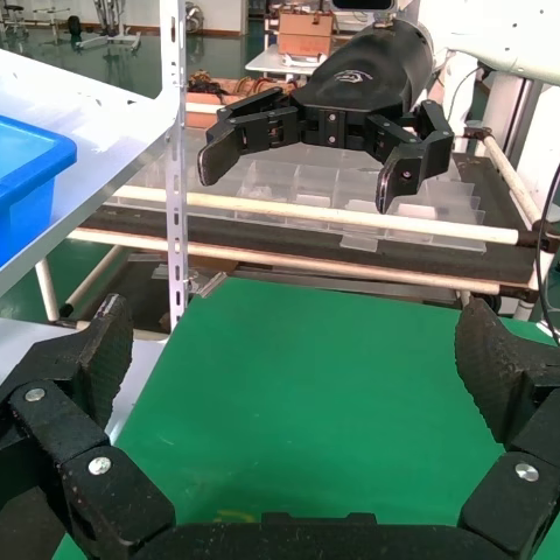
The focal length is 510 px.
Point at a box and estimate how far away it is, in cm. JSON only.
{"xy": [303, 28], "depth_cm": 339.9}
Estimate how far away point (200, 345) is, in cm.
70.1
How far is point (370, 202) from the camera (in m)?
1.051
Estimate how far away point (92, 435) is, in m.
0.094
